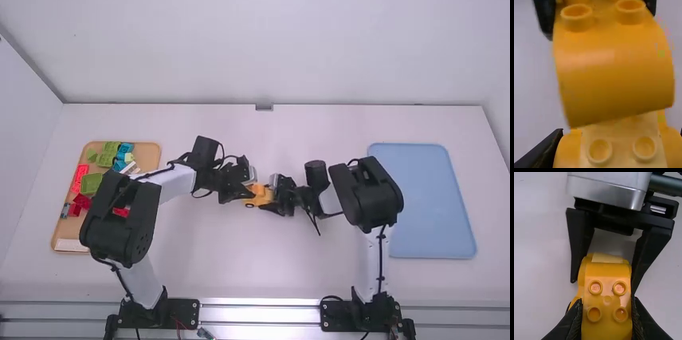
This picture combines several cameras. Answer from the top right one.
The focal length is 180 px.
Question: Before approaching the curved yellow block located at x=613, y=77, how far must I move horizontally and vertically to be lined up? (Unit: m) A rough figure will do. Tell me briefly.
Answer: You'd go 0.00m left and 0.05m up.

